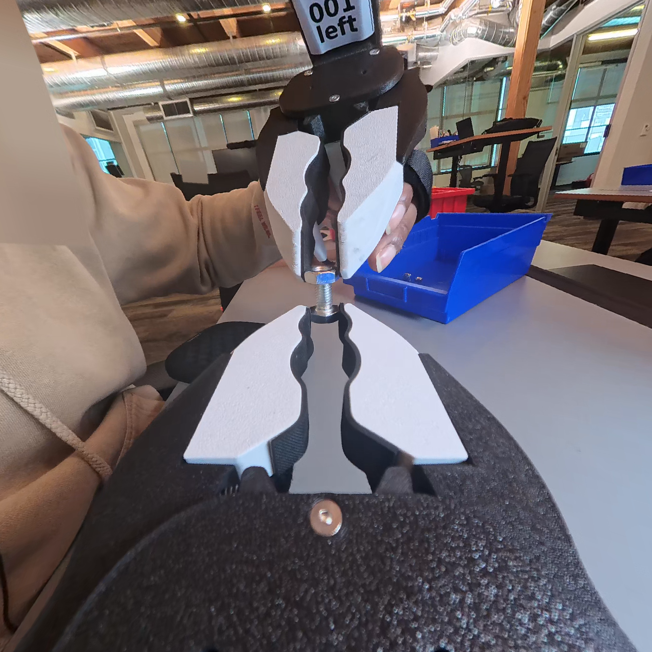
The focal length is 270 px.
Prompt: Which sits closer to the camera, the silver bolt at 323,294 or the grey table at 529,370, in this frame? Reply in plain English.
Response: Comparing the silver bolt at 323,294 with the grey table at 529,370, the nearer to the camera is the silver bolt.

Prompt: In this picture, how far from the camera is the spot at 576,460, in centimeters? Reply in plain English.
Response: The spot at 576,460 has a depth from the camera of 19.2 cm.

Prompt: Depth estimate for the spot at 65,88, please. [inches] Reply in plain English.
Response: The distance from the camera to the spot at 65,88 is 160.8 in.

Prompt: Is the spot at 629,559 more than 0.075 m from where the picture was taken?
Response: Yes

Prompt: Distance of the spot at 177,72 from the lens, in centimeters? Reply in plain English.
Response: The range from the camera to the spot at 177,72 is 424.1 cm.

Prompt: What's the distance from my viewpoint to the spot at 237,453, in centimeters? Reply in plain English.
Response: The spot at 237,453 lies at roughly 6.4 cm from the camera.

